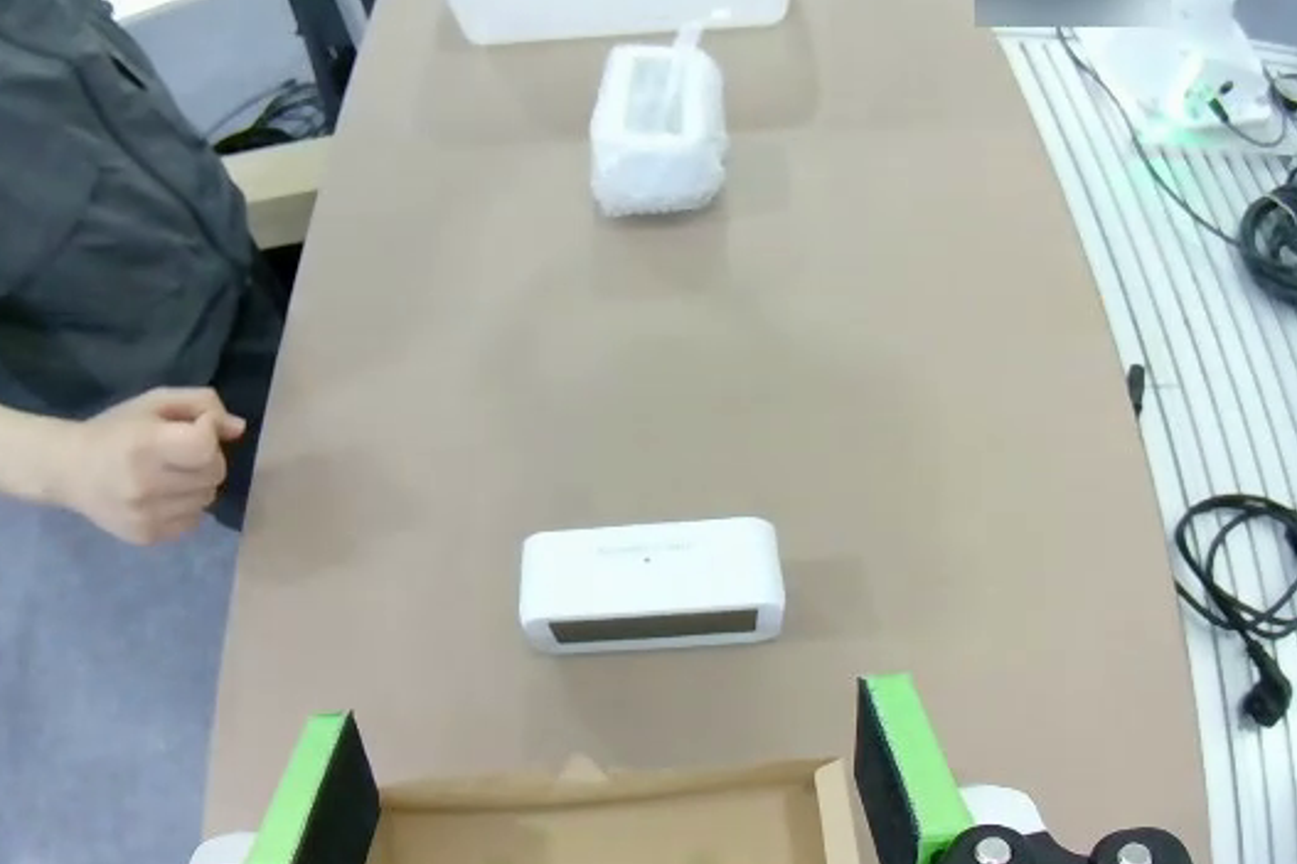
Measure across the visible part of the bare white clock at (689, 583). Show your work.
Physical span ≈ 13.1 cm
Opposite edges: (521, 595), (781, 578)
Span in the image = √((781 - 521)² + (595 - 578)²) = 261 px
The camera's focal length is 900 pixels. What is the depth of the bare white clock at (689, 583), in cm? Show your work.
Distance from the camera = focal length · physical span / span in the image = 900 · 13.1 / 261 = 45.2 cm
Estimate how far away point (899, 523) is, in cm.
51.6
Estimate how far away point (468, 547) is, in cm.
54.2
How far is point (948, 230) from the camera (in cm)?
60.8
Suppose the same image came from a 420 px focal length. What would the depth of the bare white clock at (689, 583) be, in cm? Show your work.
Distance from the camera = focal length · physical span / span in the image = 420 · 13.1 / 261 = 21.1 cm
